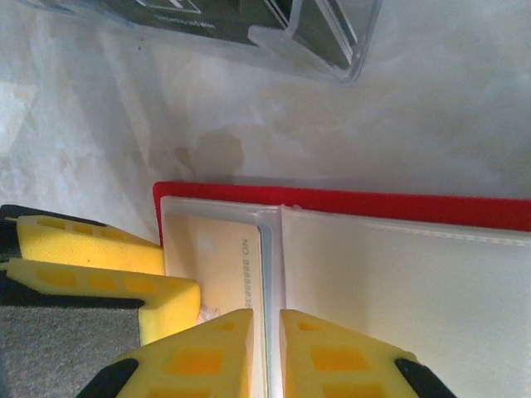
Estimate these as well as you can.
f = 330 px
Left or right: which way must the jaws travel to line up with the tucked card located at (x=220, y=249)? left
